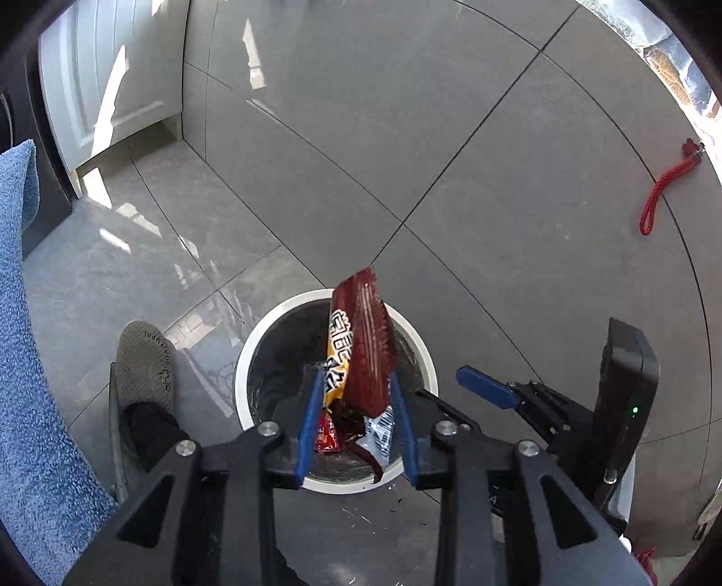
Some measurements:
As seen in the photo, which lies farther from the camera: the spot at pixel 136,374 or the spot at pixel 372,100?
Answer:
I think the spot at pixel 136,374.
depth of the spot at pixel 400,237 relative to the spot at pixel 471,196, how much more
Answer:
Roughly 0.119 m.
the depth at the spot at pixel 205,280?
Answer:
0.561 m.
how far is it the spot at pixel 344,492 to the spot at pixel 389,83
Answer:
I get 0.472 m.
